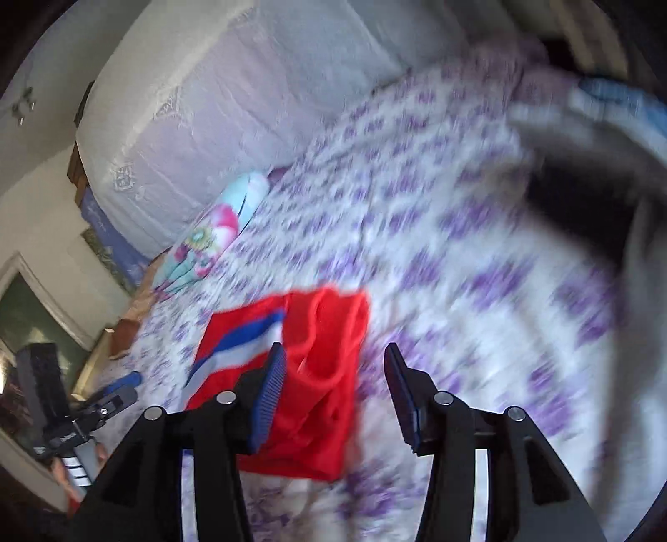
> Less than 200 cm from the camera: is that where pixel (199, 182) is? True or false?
true
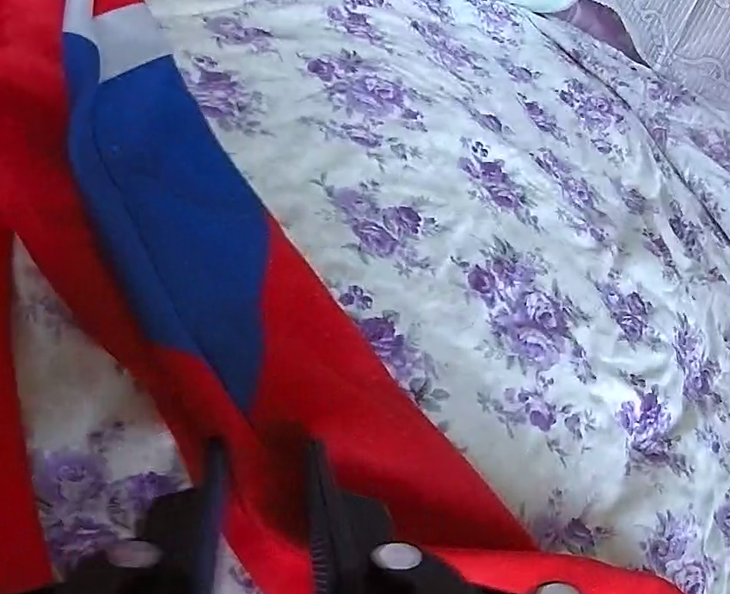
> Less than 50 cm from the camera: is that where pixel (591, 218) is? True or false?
true
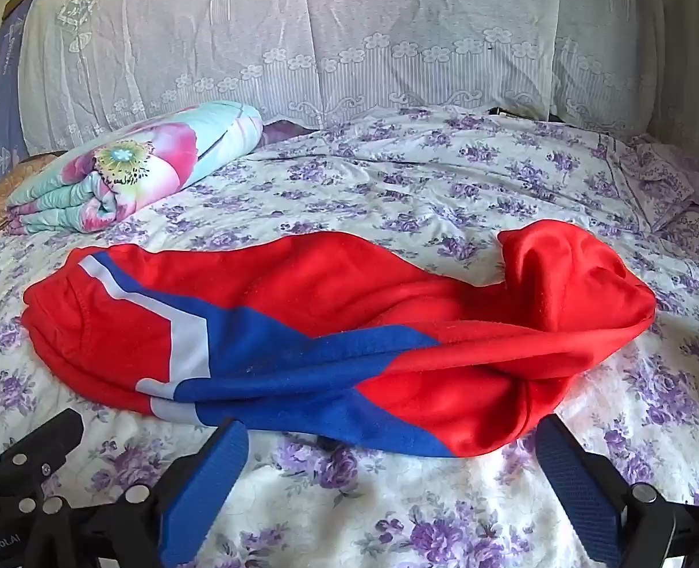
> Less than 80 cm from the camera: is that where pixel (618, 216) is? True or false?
true
